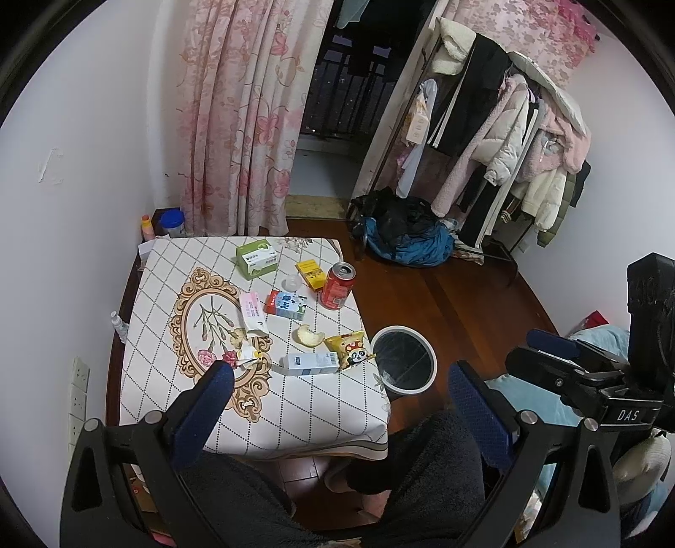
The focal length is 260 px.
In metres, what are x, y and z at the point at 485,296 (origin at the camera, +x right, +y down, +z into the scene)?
(1.011, 0.063, 1.585)

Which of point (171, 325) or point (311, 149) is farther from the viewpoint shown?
point (311, 149)

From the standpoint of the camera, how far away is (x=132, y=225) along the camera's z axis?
87.5 centimetres

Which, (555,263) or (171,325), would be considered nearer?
(171,325)

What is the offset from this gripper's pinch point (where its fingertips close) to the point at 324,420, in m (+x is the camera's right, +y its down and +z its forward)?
(-0.028, 0.225, 0.325)

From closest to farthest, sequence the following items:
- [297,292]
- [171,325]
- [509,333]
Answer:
1. [171,325]
2. [297,292]
3. [509,333]

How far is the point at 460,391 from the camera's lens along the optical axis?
0.320 feet

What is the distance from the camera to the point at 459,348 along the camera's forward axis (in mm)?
1228

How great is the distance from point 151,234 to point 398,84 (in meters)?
1.457

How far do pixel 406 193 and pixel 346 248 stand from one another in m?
0.470

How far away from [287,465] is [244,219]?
3.823 feet

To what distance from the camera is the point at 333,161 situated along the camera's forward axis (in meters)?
2.374

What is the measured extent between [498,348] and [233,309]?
143.1 centimetres

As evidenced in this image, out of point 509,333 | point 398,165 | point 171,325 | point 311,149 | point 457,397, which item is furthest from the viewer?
point 311,149

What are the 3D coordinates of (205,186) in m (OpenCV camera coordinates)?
(-0.607, -0.458, 1.007)

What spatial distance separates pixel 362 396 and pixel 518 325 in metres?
1.562

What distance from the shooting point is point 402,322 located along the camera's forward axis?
1.245m

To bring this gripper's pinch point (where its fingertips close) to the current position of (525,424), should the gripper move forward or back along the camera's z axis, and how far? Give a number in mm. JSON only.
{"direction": "back", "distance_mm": 70}

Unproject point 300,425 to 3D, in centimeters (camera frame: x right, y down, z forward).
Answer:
(-7.3, 26.2, 43.7)

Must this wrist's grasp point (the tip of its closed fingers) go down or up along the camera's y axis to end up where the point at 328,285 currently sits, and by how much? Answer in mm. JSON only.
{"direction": "up", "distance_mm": 38}

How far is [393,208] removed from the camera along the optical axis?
135.4 cm

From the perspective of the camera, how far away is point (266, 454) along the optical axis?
40.7 centimetres

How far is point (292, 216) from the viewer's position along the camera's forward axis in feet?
5.186

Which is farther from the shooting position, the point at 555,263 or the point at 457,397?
the point at 555,263

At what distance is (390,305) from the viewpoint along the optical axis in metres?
1.298

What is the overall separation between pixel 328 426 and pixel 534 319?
192.7 centimetres

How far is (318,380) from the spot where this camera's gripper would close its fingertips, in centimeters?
41.1
